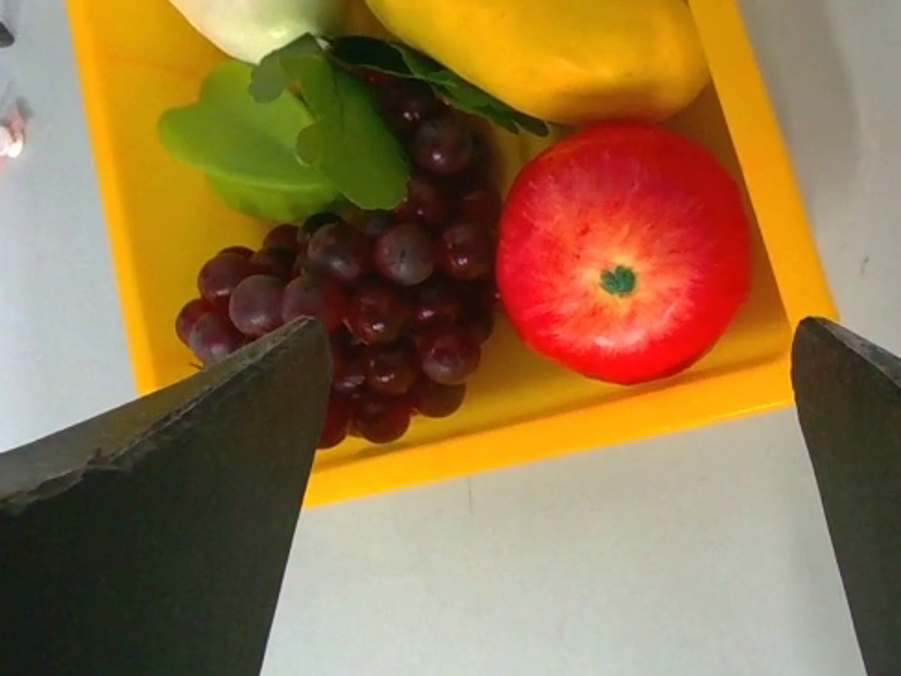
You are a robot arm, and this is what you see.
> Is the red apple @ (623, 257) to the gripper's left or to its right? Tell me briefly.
The red apple @ (623, 257)? right.
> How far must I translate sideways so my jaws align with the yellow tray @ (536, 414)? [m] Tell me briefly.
About 0.007 meters to the left.
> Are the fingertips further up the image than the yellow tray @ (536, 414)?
Yes.
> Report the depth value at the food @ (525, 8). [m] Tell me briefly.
It's roughly 0.237 meters from the lens.
